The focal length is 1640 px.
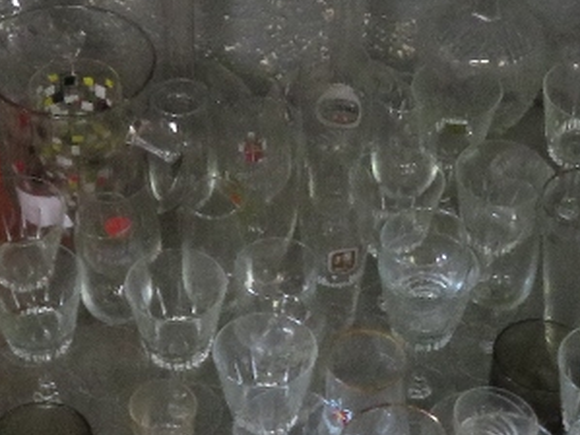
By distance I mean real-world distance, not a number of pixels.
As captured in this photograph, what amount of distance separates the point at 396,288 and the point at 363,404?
16cm

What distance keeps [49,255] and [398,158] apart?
36 cm

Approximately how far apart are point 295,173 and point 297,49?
0.72 feet

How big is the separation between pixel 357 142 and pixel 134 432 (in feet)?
1.27

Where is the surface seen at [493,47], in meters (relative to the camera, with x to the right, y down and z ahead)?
(0.22, -0.18, 1.74)

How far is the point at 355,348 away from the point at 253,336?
0.31 ft

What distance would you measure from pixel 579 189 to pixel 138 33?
20.3 inches

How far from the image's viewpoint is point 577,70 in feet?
5.80

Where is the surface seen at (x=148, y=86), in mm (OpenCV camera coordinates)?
(-146, -136, 1727)

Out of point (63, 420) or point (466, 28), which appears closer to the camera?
point (63, 420)

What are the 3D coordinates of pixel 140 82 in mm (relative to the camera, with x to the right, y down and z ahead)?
(-155, -141, 1737)

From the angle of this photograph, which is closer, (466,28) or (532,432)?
(532,432)

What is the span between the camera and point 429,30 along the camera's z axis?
1.80 metres

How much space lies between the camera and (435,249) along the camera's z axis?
156 centimetres

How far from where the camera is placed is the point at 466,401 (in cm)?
139

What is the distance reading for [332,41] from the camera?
69.1 inches

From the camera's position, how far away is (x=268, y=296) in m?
1.54

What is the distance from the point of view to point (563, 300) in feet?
5.14

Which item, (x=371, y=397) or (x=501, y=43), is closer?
(x=371, y=397)

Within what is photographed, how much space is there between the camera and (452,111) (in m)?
1.72

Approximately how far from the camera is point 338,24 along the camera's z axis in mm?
1722
